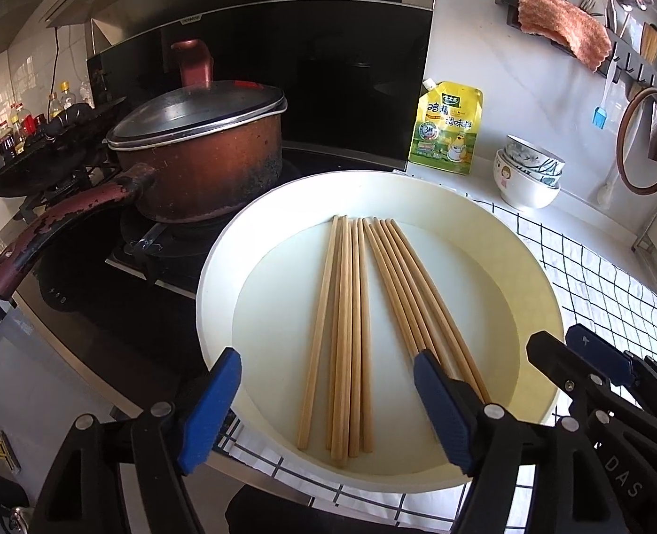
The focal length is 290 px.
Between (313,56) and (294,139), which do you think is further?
(294,139)

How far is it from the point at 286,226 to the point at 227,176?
0.265 feet

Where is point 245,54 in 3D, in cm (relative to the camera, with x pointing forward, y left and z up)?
(40.3, 15.0, 38.7)

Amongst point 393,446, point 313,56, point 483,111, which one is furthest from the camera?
point 483,111

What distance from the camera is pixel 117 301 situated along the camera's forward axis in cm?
25.4

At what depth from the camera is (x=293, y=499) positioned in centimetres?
15.0

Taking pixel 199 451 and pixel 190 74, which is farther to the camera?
pixel 190 74

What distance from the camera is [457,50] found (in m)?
0.364

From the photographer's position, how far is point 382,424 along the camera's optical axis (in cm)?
17.3

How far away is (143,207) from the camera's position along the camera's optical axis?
238 millimetres

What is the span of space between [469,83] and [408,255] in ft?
1.272

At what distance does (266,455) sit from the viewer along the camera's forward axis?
16.8 centimetres

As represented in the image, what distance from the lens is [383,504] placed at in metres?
0.147

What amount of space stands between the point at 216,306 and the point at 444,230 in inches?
9.70

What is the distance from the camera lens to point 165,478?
0.146 ft

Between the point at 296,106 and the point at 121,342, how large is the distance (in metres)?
0.457

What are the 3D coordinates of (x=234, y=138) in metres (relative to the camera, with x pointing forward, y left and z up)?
(0.212, 0.077, 0.106)

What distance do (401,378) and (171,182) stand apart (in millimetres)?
244

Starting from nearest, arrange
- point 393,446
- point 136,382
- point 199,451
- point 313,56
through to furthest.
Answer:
point 199,451, point 393,446, point 136,382, point 313,56

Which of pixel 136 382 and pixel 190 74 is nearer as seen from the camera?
pixel 136 382

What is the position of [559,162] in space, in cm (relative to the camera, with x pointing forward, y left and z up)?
(32.6, -36.8, 17.0)

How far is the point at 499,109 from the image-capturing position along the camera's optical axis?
0.409 metres

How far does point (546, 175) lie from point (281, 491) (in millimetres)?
526
